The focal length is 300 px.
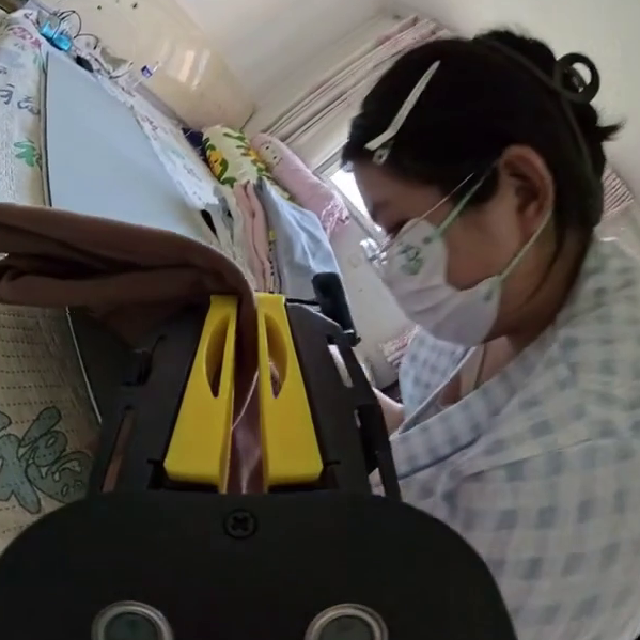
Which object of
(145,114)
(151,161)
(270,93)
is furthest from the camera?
(270,93)

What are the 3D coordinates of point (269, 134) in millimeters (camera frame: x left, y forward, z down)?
(344, 2088, -1479)

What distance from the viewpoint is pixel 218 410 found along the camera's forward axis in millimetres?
73

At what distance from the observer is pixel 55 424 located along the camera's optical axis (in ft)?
0.484

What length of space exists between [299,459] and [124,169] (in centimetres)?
69.6

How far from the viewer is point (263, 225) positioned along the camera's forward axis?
30.90 inches

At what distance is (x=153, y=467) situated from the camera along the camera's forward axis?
5.7 centimetres

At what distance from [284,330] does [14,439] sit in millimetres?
190

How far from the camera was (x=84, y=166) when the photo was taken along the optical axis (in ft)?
1.176

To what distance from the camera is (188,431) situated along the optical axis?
2.64 inches

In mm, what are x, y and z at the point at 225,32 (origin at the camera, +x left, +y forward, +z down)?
(540, 1433, -2033)

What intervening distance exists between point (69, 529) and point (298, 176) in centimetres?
184.6

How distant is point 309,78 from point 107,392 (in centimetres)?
278.5

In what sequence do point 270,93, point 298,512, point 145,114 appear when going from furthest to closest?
point 270,93
point 145,114
point 298,512

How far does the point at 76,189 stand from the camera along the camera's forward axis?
1.001 feet

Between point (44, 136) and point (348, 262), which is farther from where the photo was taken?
point (348, 262)

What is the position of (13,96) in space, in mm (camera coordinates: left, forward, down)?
(550, 251, -419)

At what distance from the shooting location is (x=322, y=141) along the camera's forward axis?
2.013 m

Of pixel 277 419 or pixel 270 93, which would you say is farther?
pixel 270 93

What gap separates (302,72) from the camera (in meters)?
2.065

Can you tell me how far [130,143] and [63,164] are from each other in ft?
1.473

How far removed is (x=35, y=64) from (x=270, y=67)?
7.023ft
